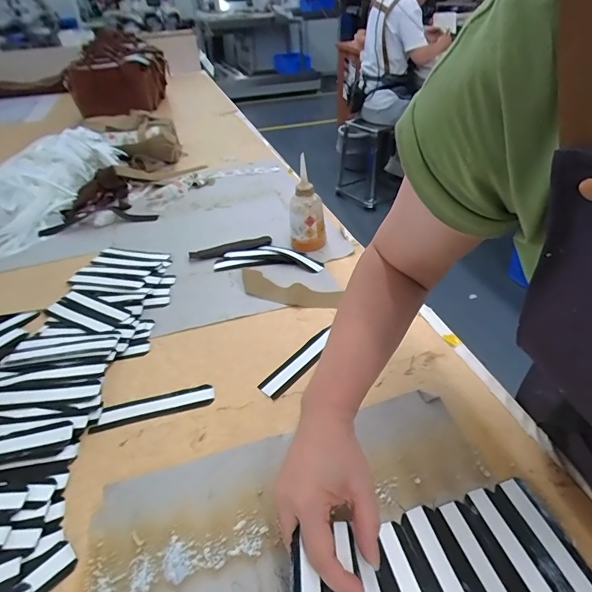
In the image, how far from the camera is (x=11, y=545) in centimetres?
35.6

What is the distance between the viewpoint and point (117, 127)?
1044mm

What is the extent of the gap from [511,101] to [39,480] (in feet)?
1.654

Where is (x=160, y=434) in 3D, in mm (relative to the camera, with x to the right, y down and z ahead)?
(-151, 154, 445)

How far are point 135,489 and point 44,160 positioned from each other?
2.603 feet

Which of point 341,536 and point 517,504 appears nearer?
point 341,536

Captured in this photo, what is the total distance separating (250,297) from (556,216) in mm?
470

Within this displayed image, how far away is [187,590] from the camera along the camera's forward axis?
32.8 cm

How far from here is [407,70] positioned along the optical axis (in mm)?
2017

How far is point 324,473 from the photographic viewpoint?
1.011 feet

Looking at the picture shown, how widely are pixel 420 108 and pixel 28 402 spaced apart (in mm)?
510

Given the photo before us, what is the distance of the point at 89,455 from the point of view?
42.3 cm

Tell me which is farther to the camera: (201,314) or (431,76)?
(201,314)

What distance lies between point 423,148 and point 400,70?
81.90 inches

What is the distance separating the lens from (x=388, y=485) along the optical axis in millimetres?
384

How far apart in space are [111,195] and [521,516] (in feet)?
3.101

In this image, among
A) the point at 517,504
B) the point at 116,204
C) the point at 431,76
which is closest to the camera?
the point at 431,76

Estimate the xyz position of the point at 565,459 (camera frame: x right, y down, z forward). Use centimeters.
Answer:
(26.4, 16.0, 39.1)

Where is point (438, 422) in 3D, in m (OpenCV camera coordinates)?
(0.152, 0.135, 0.427)

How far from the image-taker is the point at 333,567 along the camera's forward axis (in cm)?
28.1

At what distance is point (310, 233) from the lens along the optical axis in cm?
69.6

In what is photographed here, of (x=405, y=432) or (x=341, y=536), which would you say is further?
(x=405, y=432)

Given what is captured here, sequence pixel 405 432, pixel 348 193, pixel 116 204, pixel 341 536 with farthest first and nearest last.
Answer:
pixel 348 193, pixel 116 204, pixel 405 432, pixel 341 536
